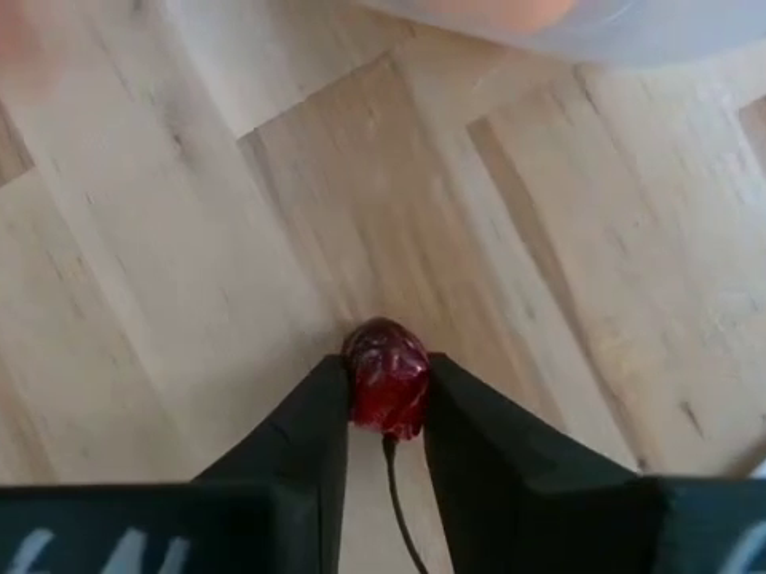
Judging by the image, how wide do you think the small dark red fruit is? 1.4 centimetres
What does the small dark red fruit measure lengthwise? 2.3 centimetres
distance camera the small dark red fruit 9.9 centimetres
